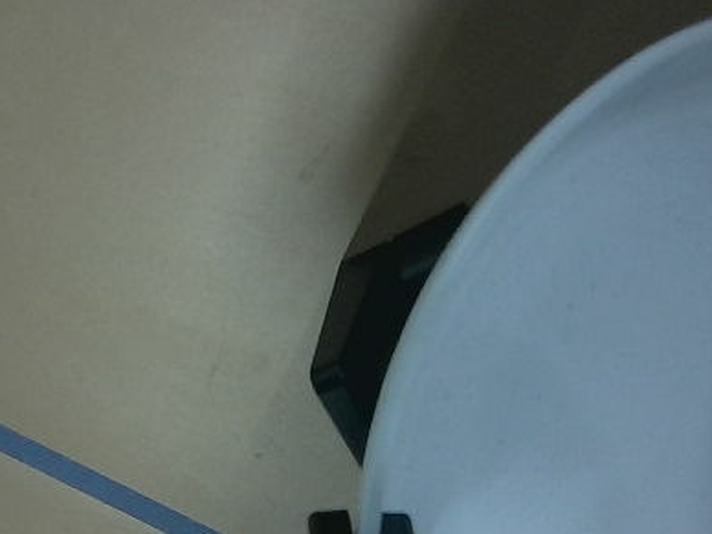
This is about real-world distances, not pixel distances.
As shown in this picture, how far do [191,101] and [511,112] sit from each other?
8.9 centimetres

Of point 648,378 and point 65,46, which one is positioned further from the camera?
point 65,46

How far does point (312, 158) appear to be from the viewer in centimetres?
24.2

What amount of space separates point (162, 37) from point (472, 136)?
0.09 metres

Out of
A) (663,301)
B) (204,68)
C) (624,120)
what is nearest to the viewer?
(624,120)

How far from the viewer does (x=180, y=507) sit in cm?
28.2

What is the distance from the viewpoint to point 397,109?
0.24 m

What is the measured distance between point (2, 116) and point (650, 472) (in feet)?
0.66

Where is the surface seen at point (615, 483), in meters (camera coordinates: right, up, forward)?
(0.060, -0.050, 0.204)

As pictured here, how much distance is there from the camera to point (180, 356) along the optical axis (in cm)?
26.5

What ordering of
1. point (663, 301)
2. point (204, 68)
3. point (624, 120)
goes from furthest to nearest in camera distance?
point (204, 68) > point (663, 301) > point (624, 120)

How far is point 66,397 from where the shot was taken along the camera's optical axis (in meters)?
0.27

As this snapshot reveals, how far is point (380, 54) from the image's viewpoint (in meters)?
0.23

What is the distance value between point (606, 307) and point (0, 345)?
0.612 feet

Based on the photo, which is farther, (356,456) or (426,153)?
(426,153)

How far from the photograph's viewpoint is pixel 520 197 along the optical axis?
170 mm

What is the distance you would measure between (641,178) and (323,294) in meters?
0.10

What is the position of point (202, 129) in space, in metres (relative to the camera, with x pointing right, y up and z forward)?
(-0.044, 0.040, 0.242)

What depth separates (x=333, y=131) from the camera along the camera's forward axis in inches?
9.43

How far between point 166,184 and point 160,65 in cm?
3.4

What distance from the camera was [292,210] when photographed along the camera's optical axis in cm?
24.8

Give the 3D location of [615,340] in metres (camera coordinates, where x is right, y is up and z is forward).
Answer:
(0.057, -0.016, 0.193)

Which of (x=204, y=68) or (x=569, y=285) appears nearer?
(x=569, y=285)
